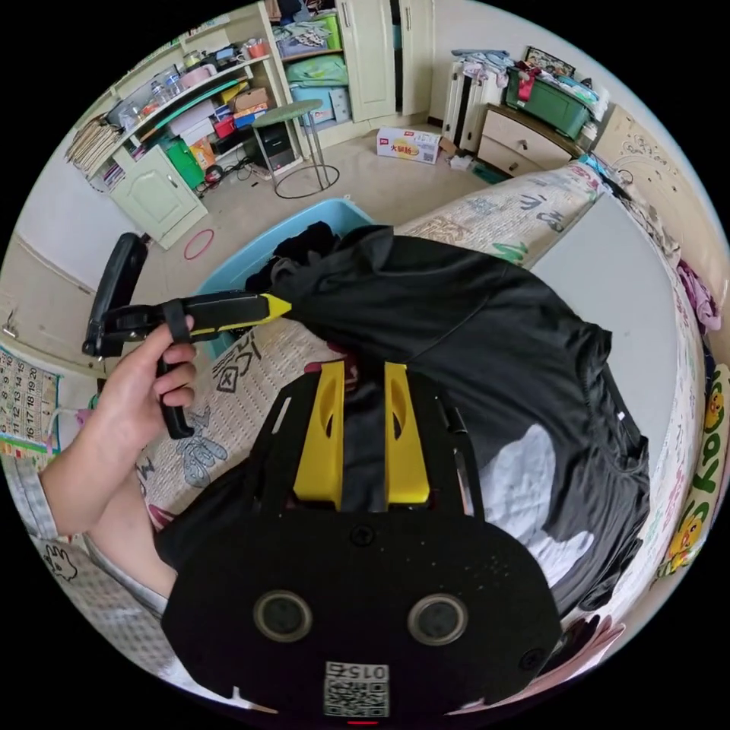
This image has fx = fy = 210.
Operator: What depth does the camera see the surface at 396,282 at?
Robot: 20.9 cm
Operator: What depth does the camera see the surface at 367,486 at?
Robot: 15.7 cm
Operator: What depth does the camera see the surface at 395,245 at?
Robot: 22.6 cm
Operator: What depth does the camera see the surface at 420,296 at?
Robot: 20.0 cm
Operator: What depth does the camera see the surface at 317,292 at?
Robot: 21.7 cm
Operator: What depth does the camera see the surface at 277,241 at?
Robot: 55.0 cm
